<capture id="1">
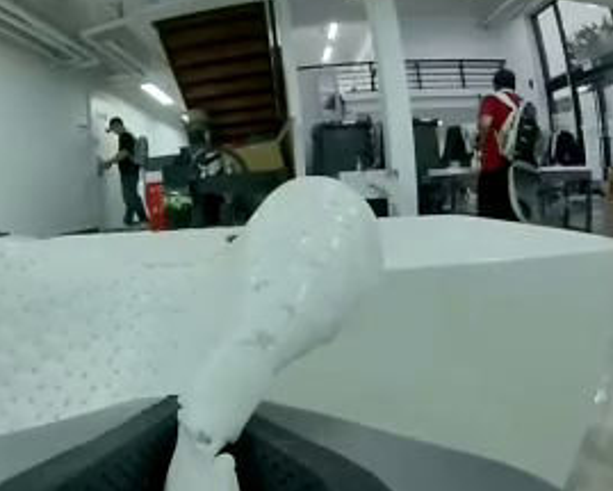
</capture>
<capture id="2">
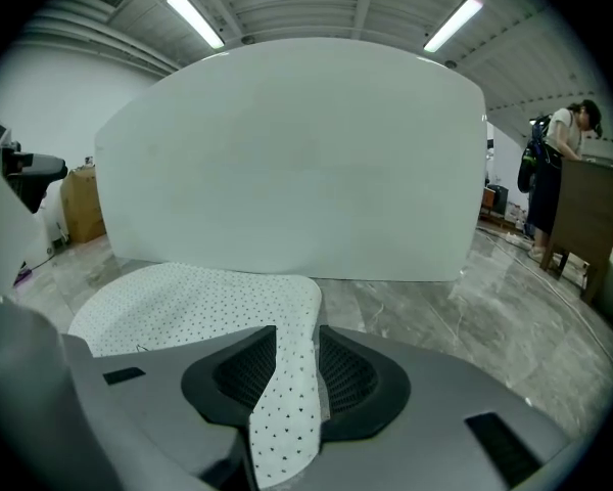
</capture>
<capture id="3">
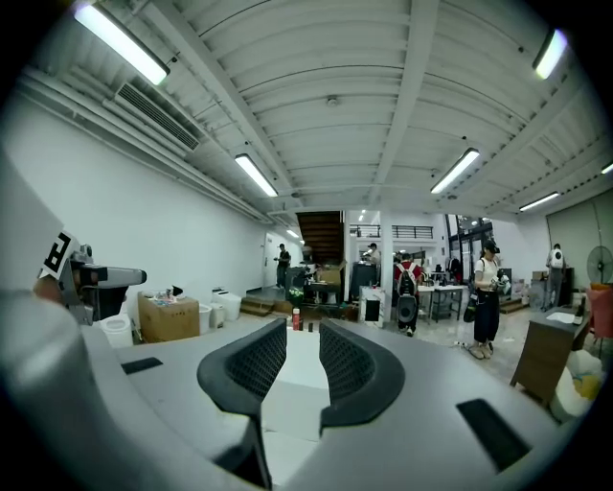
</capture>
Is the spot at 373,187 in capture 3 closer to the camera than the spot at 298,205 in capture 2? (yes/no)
No

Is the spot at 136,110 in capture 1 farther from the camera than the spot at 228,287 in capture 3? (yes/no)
Yes

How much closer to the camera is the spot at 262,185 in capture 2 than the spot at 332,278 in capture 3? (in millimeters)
2850 millimetres

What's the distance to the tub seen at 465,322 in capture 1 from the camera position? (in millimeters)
Approx. 480 millimetres

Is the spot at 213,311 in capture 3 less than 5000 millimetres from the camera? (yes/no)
Yes

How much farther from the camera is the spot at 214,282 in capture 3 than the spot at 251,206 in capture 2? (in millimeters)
2470 millimetres

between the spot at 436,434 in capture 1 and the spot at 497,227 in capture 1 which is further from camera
The spot at 497,227 in capture 1

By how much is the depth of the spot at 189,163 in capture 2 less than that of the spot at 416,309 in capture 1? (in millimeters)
196 millimetres

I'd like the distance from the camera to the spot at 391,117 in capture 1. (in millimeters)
Approx. 2985 millimetres

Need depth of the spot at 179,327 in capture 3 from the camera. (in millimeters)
Approx. 1265 millimetres

